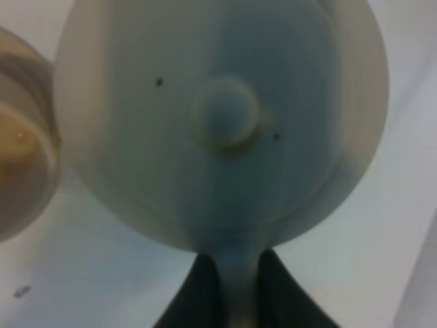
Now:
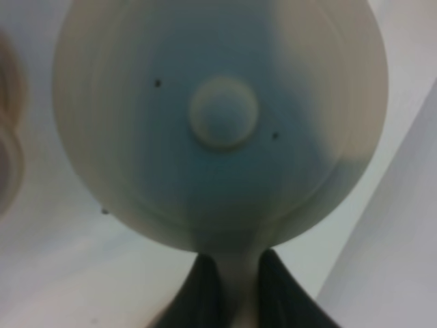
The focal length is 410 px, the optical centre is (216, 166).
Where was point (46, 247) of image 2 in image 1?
[99, 258]
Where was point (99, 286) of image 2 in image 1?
[154, 300]
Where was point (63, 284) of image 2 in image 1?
[119, 296]
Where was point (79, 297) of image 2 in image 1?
[136, 311]
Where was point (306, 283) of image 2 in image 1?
[381, 308]
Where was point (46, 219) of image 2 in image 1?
[96, 230]
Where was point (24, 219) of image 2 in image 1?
[77, 229]
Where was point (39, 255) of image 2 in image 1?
[94, 266]
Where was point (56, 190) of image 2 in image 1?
[103, 202]
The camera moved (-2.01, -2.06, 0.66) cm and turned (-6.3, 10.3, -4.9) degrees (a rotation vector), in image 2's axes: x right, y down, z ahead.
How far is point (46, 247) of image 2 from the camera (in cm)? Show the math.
Match in image 1: (99, 258)
Lens distortion: small
Corrected for the turn = (99, 258) rotated by (6.3, -10.3, 4.9) degrees = (11, 202)
Parallax in y = 202 − 247 = -45 px
Pixels from centre = 202 − 166 = 36 px
Depth = (focal length × move down − pixels from centre × move ahead) / parallax = (410 × (-2.06) − 36 × 0.66) / (-45) = (-844.6 − 23.76) / (-45) = -868.36 / (-45) = 19.3 cm
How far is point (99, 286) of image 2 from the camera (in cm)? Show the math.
Match in image 1: (154, 300)
Lens distortion: small
Corrected for the turn = (154, 300) rotated by (6.3, -10.3, 4.9) degrees = (69, 248)
Parallax in y = 248 − 286 = -38 px
Pixels from centre = 248 − 166 = 82 px
Depth = (focal length × move down − pixels from centre × move ahead) / parallax = (410 × (-2.06) − 82 × 0.66) / (-38) = (-844.6 − 54.12) / (-38) = -898.72 / (-38) = 23.7 cm
